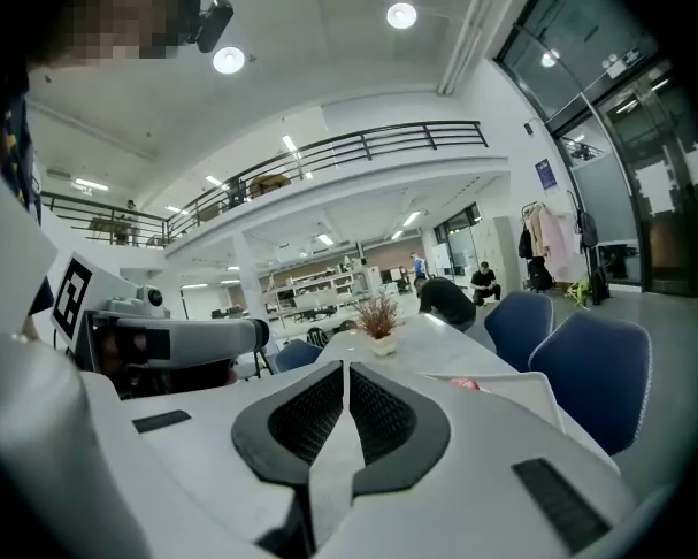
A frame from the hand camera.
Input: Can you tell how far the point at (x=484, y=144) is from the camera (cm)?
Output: Roughly 253.2 centimetres.
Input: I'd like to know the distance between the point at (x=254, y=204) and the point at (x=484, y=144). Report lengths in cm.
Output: It's about 472.8 centimetres.
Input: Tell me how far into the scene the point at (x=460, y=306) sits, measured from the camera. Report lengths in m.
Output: Close to 1.645 metres.
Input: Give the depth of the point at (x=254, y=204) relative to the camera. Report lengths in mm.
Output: About 2688 millimetres.
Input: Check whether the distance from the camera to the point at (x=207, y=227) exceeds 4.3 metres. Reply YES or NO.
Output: NO
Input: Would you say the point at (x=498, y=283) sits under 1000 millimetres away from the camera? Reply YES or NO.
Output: NO
